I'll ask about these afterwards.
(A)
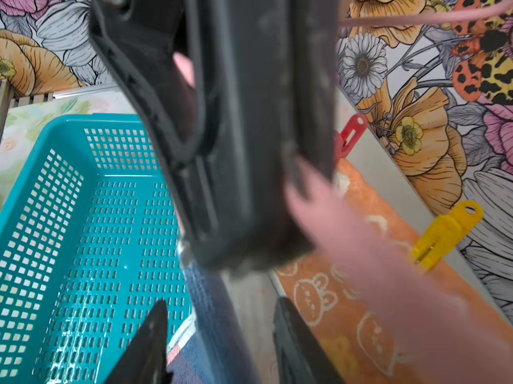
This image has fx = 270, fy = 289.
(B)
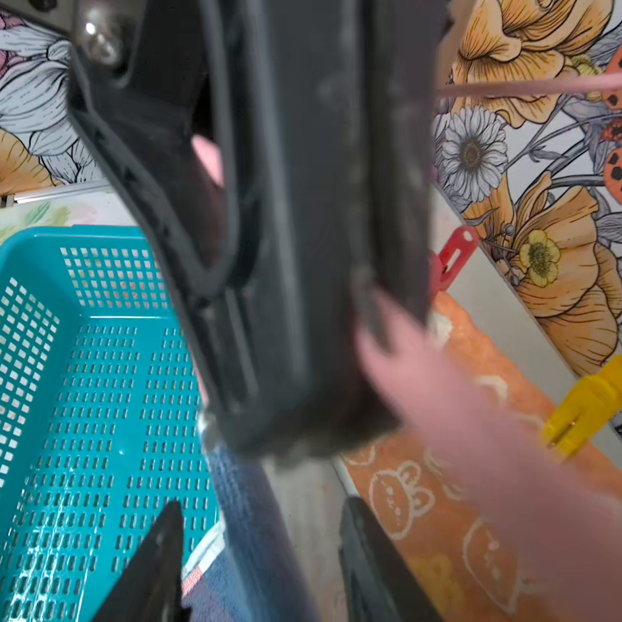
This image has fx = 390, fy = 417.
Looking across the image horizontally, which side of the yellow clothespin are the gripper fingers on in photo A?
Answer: left
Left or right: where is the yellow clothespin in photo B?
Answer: right
